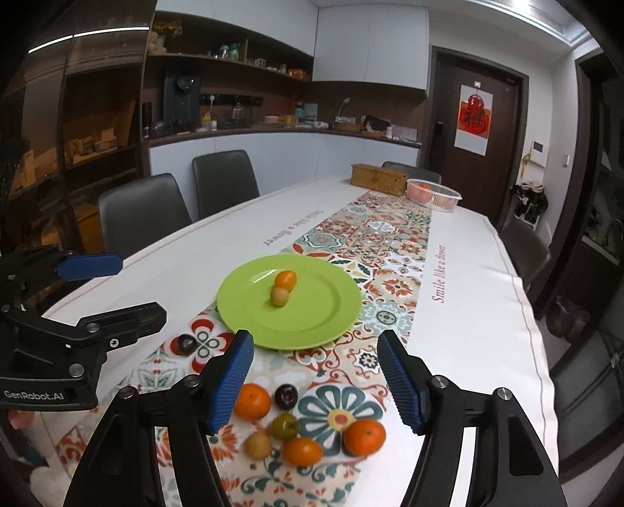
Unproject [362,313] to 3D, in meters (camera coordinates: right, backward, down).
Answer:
(0.073, -0.362, 0.070)

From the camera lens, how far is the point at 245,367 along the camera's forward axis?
105mm

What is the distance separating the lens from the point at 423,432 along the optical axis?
0.062m

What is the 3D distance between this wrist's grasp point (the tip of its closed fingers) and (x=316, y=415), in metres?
0.151

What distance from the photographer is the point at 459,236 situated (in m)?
0.686

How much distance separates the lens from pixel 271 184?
1580 millimetres

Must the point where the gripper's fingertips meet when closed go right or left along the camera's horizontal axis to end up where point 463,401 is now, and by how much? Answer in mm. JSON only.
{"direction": "right", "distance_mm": 49}

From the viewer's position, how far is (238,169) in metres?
1.171

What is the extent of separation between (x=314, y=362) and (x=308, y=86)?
99.44 inches

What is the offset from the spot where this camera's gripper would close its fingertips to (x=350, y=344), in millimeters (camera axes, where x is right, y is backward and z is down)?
(45, -181, 65)

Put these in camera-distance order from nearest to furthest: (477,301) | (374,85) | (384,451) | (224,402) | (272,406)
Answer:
(224,402)
(384,451)
(272,406)
(477,301)
(374,85)

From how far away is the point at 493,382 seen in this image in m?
0.246

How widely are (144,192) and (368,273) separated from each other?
0.881 metres

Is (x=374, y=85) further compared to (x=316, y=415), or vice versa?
(x=374, y=85)

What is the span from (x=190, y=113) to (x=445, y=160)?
2199mm

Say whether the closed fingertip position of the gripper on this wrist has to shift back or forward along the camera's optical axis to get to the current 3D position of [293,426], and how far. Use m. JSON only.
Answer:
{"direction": "forward", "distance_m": 0.062}

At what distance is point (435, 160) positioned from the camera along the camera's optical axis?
6.483 ft

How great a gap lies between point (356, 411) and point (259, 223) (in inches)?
20.64

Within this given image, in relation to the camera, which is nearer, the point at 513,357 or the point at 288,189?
the point at 513,357

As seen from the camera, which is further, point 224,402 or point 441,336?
point 441,336

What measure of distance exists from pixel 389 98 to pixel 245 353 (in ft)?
7.782

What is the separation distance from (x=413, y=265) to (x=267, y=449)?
1.482ft

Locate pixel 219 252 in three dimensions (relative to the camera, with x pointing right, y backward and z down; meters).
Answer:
(-0.206, -0.487, -0.034)

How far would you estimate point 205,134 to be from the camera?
992 millimetres

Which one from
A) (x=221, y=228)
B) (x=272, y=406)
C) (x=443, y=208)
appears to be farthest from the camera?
(x=443, y=208)

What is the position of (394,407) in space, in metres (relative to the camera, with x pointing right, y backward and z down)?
(0.089, -0.230, 0.158)

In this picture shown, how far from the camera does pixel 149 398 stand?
0.208ft
